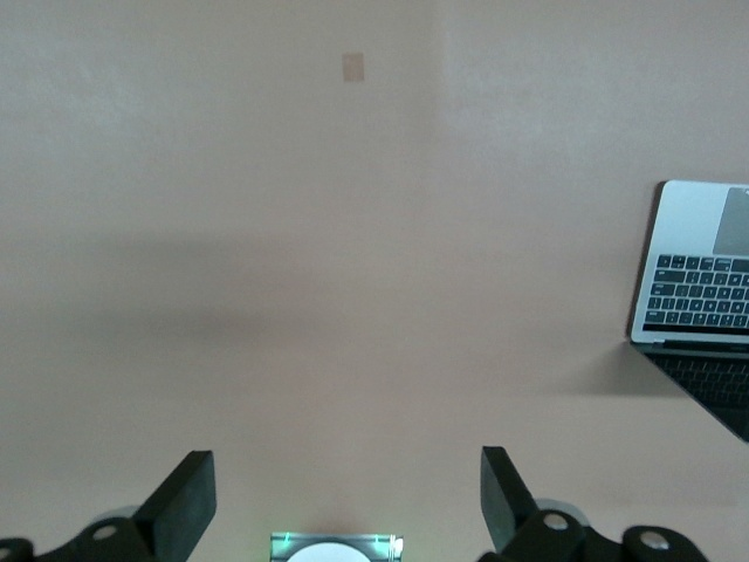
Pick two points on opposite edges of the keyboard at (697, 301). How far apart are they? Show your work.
True size ≈ 10.2 cm
Opposite edges: (696, 331), (700, 256)
Size in pixels = √((700 - 696)² + (331 - 256)²) = 75 px
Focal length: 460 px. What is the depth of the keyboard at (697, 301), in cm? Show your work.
Depth = focal length × true size / size in pixels = 460 × 10.2 / 75 = 62.6 cm
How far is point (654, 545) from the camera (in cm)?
9.2
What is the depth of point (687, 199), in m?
0.55
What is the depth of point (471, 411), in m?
0.62
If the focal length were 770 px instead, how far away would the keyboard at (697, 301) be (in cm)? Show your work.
Depth = focal length × true size / size in pixels = 770 × 10.2 / 75 = 104.7 cm
